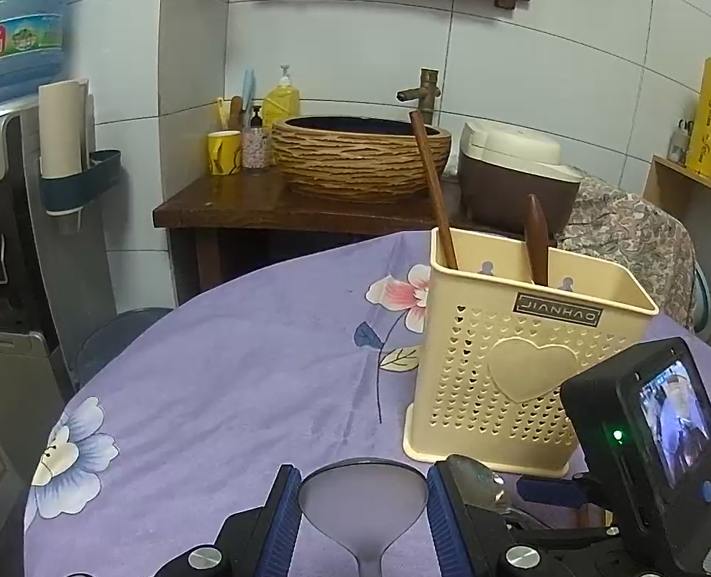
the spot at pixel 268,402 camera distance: 34.4cm
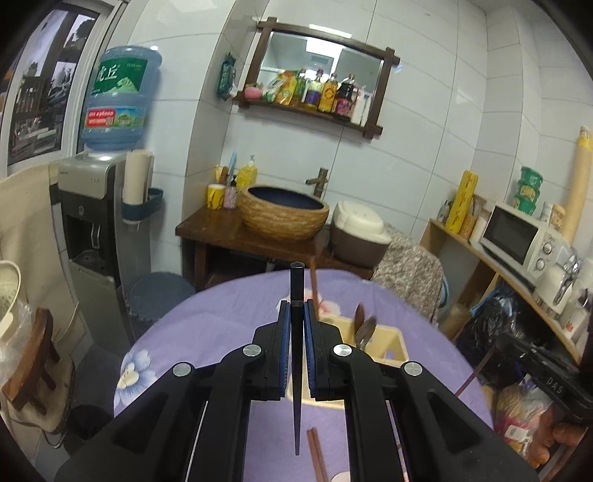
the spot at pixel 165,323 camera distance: 37.8cm
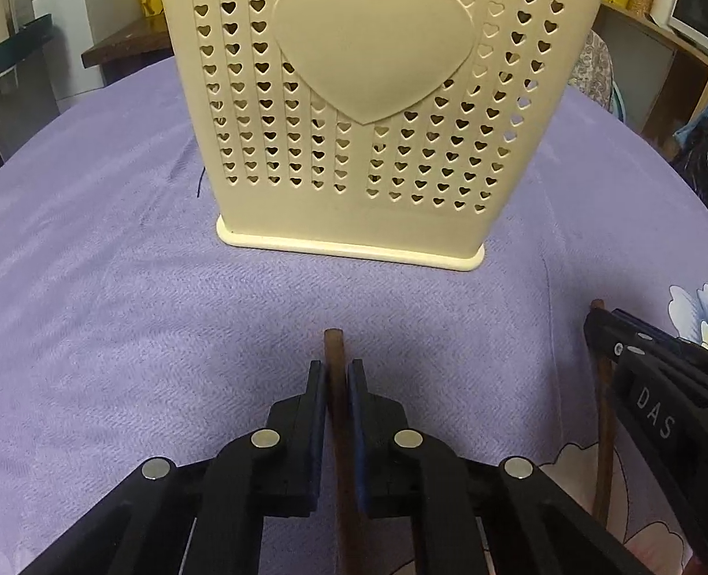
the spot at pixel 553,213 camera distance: 19.8cm
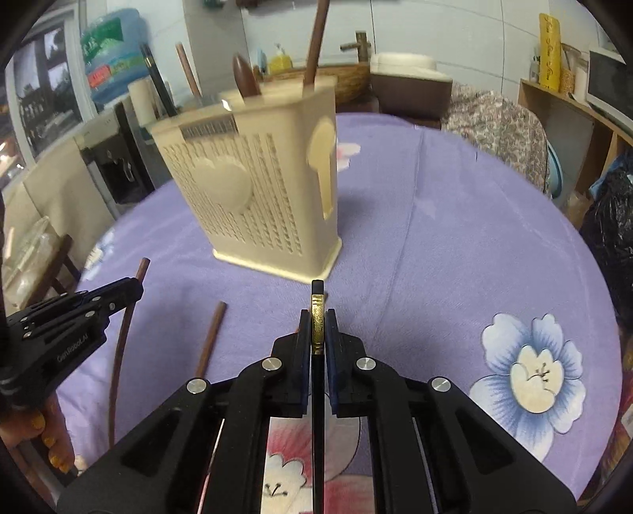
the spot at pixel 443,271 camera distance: 20.3cm
